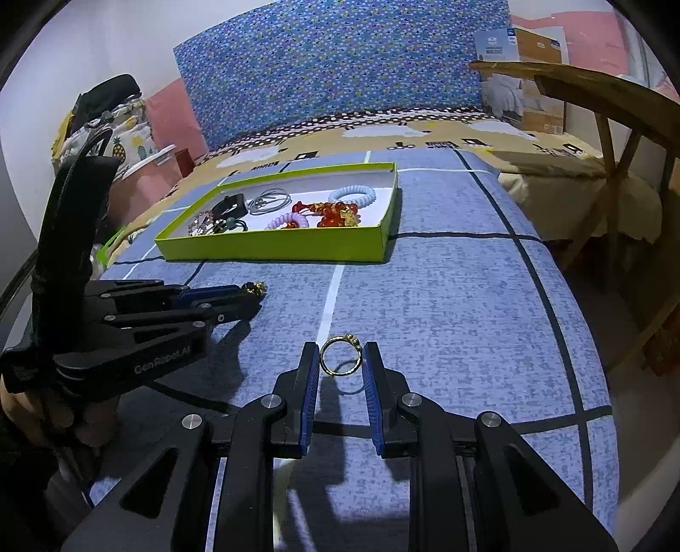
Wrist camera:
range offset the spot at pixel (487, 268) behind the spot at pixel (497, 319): 3.2 centimeters
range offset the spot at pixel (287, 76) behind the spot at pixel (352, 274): 86.1 centimeters
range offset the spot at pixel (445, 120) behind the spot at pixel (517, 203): 47.7 centimeters
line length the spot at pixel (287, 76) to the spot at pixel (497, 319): 152.0 centimeters
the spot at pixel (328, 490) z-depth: 9.3 centimeters
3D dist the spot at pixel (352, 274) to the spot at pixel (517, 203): 51.4 centimeters
